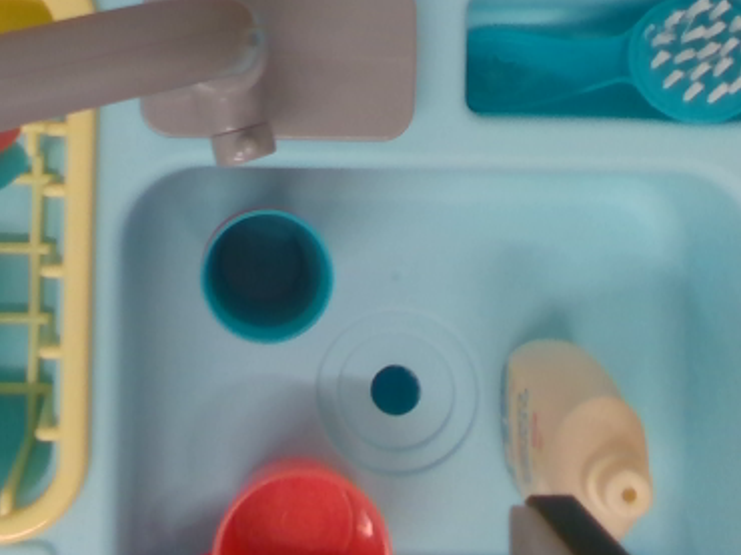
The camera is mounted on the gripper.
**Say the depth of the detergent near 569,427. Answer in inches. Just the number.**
14.5

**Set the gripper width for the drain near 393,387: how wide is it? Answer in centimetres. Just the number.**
5.8

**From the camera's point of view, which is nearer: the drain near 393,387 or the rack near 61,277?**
rack

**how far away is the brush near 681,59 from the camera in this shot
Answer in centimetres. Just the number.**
37.5

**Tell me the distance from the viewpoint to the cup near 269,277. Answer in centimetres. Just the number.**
43.1

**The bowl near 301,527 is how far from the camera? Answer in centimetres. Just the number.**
44.1

